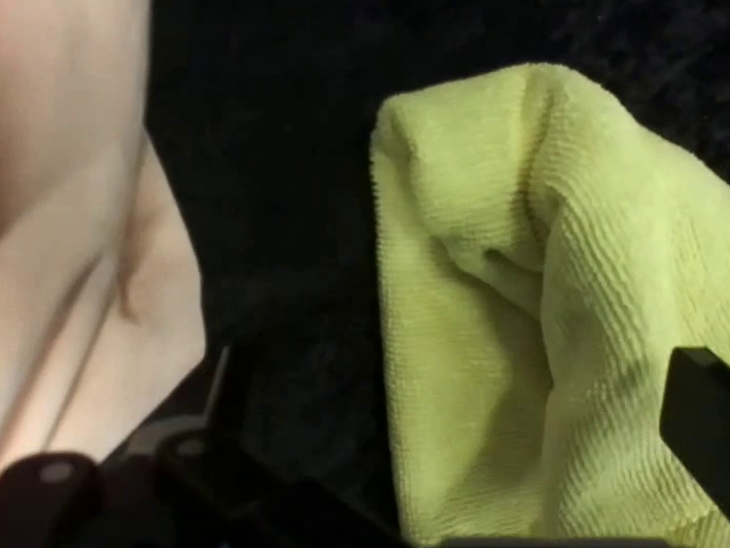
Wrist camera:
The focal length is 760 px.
What's the camera's distance to the yellow cloth at (620, 285)? I need it in millimetres. Roughly is fine.

178 mm

What's the camera's distance to the surface at (75, 361)? I need it in millimetres. Roughly is fine.

161 mm

What's the camera's distance to the surface at (385, 199)? I need it in millimetres. Roughly is fine.

194 mm

What's the camera's distance to the surface at (27, 44)? I need it in millimetres. Roughly is fine.

140 mm

What's the camera's distance to the surface at (625, 235)? I need it in millimetres. Roughly is fine.

178 mm

What's the camera's distance to the surface at (433, 204)? I need it in millimetres. Roughly is fine.

184 mm

